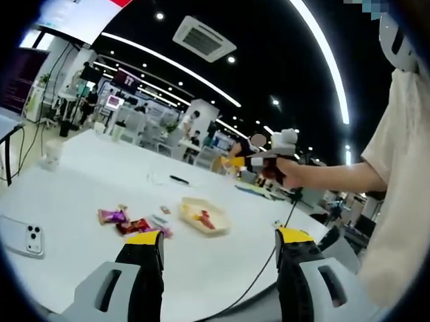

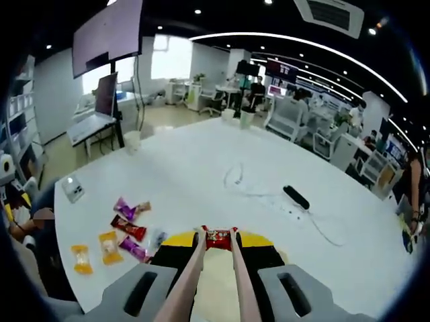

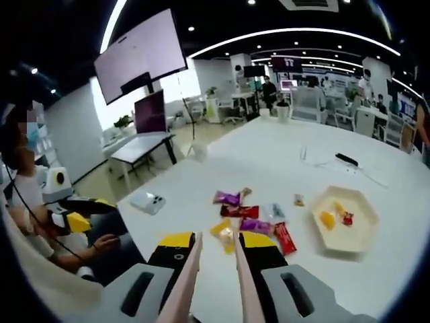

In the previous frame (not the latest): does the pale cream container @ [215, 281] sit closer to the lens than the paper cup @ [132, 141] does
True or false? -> True
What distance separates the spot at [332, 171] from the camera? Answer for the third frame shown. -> Roughly 0.388 m from the viewpoint.
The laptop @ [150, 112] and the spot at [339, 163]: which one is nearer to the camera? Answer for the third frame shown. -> The spot at [339, 163] is closest.
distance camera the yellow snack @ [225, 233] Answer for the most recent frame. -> 0.282 m from the camera.
